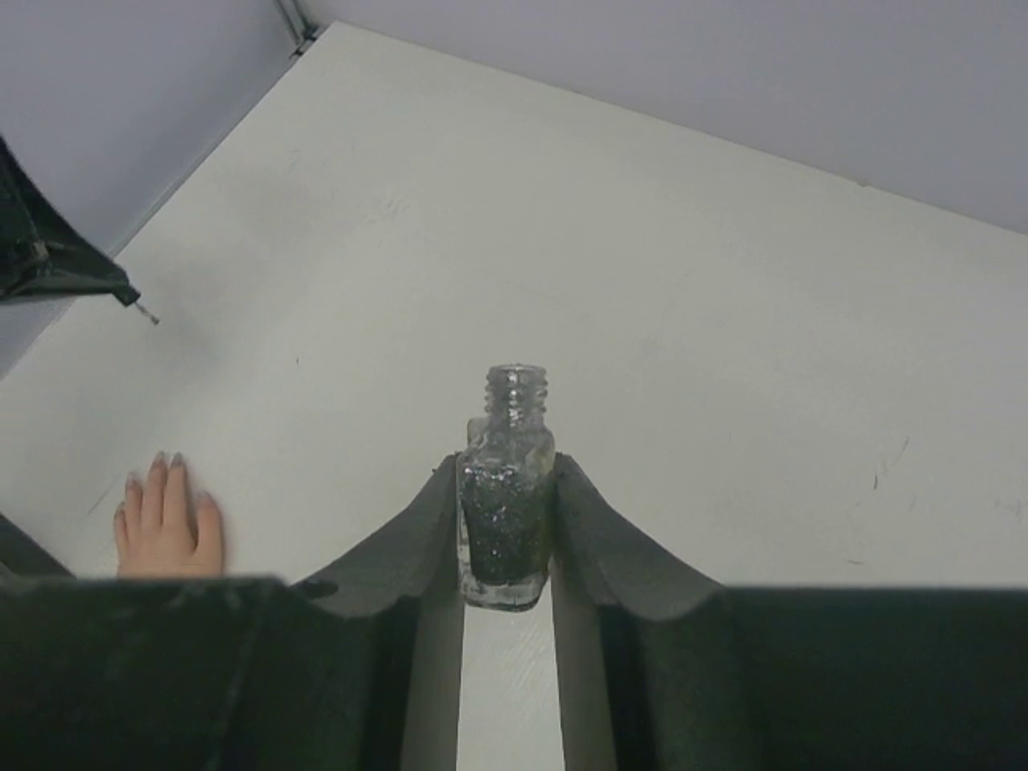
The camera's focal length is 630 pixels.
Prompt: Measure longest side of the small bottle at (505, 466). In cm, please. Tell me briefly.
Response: The longest measurement of the small bottle at (505, 466) is around 4.5 cm.

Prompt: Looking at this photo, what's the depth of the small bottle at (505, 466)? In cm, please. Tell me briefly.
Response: The small bottle at (505, 466) has a depth from the camera of 11.4 cm.

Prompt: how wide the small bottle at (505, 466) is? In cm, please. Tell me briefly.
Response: From the image, the width of the small bottle at (505, 466) is estimated at 1.8 cm.

